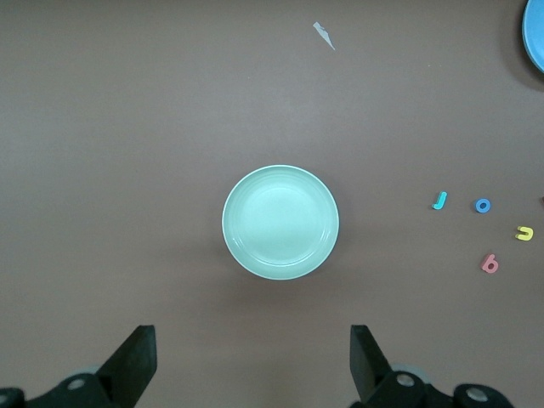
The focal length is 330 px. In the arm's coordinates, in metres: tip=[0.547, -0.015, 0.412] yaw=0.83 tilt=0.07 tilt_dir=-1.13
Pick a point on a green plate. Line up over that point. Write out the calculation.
Green plate: at (280, 212)
Spot straight below the gripper: (275, 206)
Offset right in the image ~ 0.009 m
Offset up in the image ~ -0.010 m
Image right, in the arm's axes = (cos(yaw), sin(yaw)) = (cos(0.83), sin(0.83)) = (0.675, 0.738)
Image up, in the arm's axes = (-sin(yaw), cos(yaw)) = (-0.738, 0.675)
Move = offset right * image right + offset up * image up = 0.009 * (0.675, 0.738) + (-0.010) * (-0.738, 0.675) = (0.013, 0.000) m
New position = tip + move = (0.547, -0.015) + (0.013, 0.000) = (0.560, -0.015) m
Distance to move = sqrt(0.013**2 + 0.000**2) = 0.013 m
Lined up to begin with (within 0.02 m)? 0.013 < 0.02, so yes
